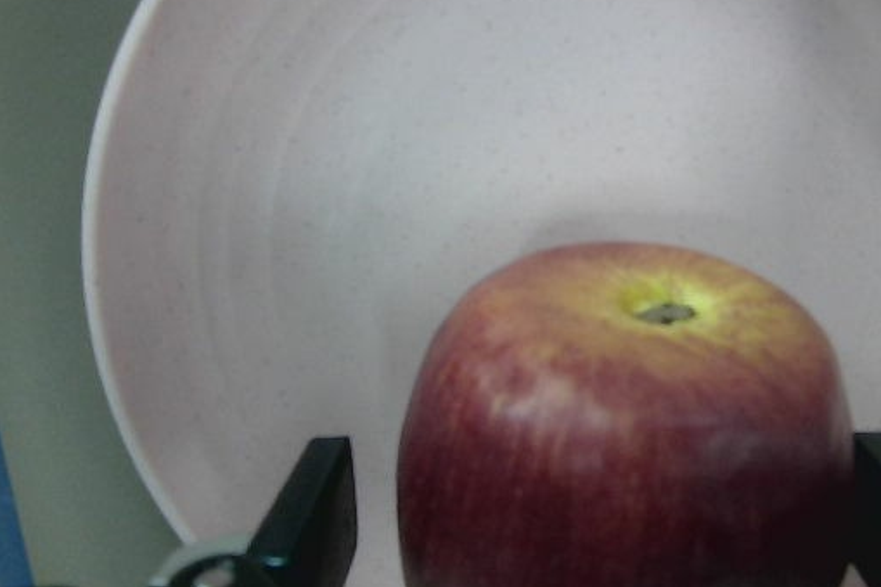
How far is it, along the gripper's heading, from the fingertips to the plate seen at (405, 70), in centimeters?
about 1.7 centimeters
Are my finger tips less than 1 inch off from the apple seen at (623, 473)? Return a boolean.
false
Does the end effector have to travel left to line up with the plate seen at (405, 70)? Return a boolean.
true
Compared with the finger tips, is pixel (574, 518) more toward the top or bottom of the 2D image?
bottom
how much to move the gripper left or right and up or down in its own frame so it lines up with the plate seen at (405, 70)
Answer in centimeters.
3.8 centimeters to the left / 7.5 centimeters up
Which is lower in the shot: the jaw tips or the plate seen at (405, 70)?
the jaw tips
